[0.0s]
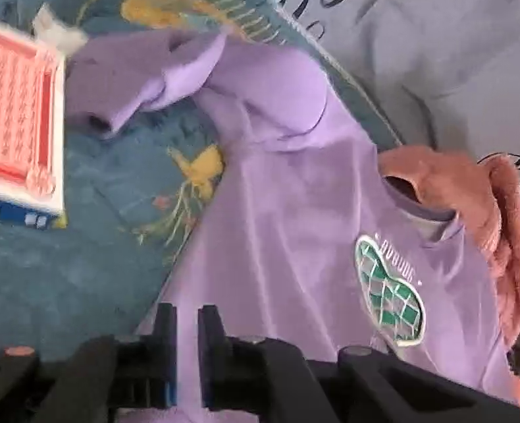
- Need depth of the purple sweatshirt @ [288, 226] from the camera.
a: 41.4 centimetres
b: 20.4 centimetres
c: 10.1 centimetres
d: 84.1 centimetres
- a
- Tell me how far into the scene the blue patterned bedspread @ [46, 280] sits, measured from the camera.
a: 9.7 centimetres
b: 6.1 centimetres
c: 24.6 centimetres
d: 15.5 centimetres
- c
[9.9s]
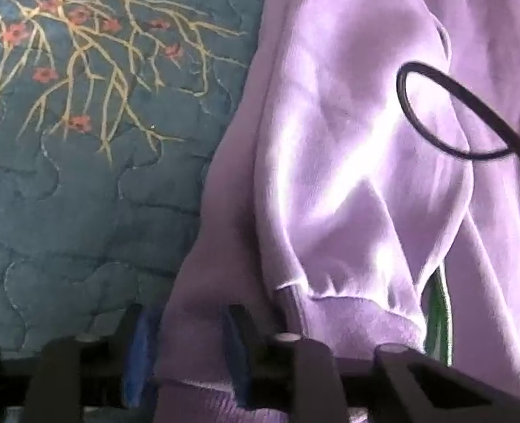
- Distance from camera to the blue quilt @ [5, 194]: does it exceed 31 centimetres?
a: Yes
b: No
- b
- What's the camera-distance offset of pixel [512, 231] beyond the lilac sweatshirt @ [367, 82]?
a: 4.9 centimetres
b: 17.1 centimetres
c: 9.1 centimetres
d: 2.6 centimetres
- c
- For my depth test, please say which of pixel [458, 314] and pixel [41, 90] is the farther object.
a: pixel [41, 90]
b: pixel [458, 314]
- b
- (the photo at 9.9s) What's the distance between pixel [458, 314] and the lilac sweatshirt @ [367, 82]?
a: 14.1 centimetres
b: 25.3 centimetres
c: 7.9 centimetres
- a
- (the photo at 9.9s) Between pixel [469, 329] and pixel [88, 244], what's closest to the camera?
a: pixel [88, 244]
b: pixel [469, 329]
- a
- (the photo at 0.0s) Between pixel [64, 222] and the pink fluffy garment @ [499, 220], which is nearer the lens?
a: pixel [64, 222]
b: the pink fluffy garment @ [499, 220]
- a
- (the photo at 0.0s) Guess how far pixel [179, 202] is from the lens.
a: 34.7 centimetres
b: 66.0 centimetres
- a
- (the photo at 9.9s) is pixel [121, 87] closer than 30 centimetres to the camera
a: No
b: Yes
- b
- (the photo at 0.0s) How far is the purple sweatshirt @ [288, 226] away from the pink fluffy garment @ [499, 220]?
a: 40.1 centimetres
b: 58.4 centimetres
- a
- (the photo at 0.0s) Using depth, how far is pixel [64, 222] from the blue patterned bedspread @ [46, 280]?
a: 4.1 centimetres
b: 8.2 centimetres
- a
